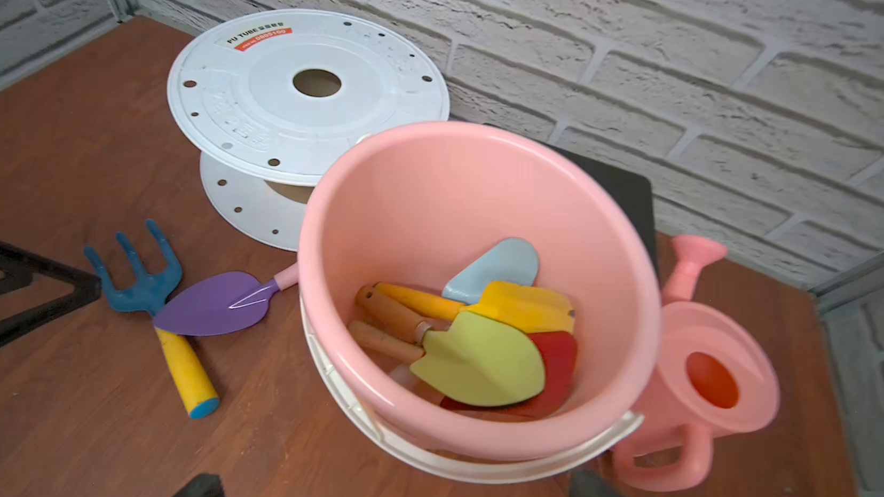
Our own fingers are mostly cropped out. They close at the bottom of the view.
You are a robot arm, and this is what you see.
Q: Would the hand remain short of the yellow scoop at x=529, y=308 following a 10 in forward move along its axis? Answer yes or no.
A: no
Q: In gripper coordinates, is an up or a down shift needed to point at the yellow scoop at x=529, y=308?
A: down
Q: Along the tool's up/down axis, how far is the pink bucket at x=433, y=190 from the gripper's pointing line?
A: 0.9 in up
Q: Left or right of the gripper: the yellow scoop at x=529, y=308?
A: right
